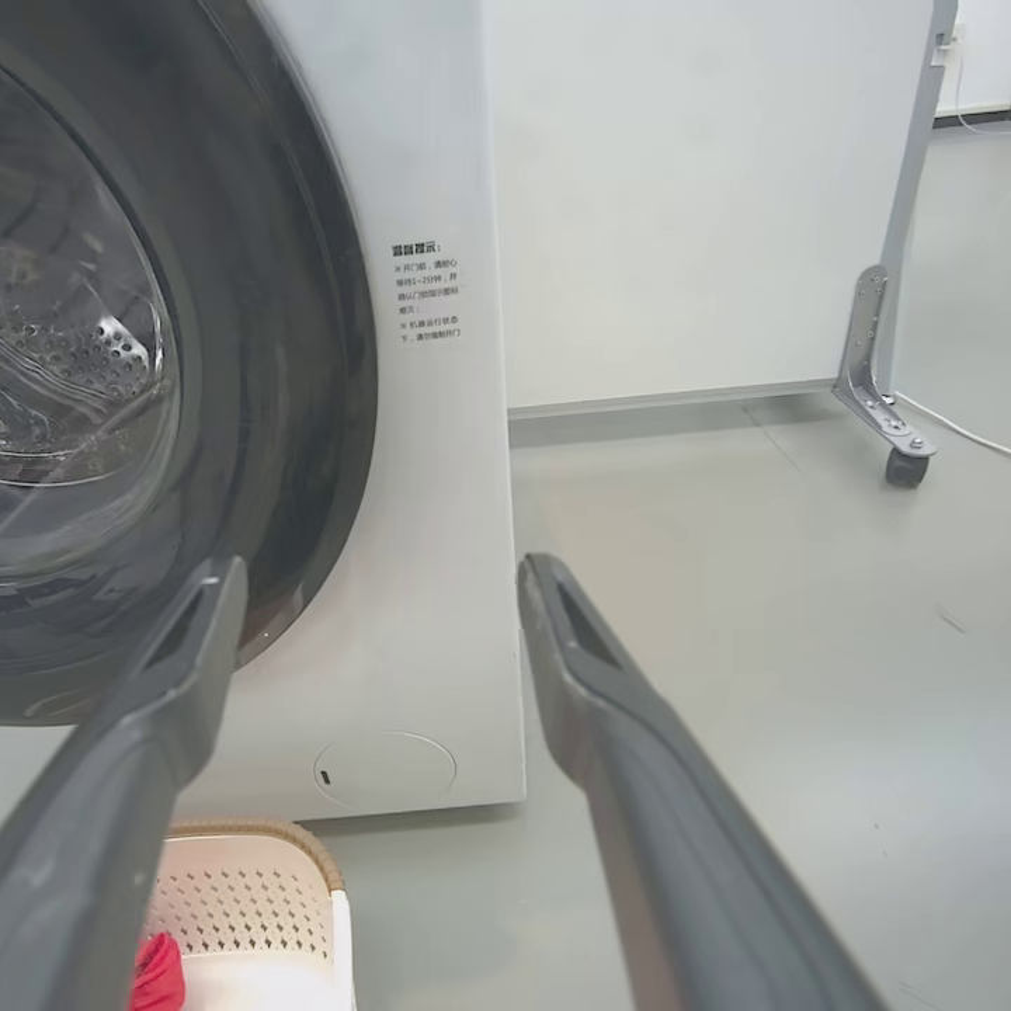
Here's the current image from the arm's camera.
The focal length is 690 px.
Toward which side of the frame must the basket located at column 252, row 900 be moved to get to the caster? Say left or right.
right
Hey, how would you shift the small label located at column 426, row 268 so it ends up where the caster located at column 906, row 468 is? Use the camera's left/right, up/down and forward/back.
right 61.8 centimeters / down 1.8 centimeters / forward 54.2 centimeters
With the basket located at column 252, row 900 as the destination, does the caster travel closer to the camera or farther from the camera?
closer
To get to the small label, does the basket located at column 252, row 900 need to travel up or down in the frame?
up
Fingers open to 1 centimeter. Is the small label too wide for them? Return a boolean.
true
